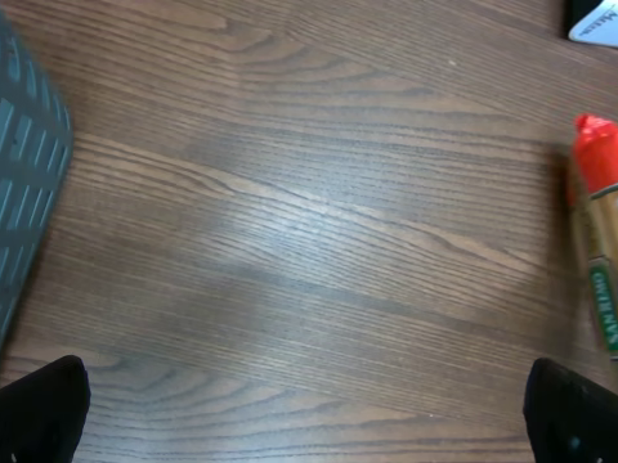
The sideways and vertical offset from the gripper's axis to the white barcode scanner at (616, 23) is 28 centimeters right and 8 centimeters up.
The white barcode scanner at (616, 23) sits 45 centimeters from the gripper's fingertips.
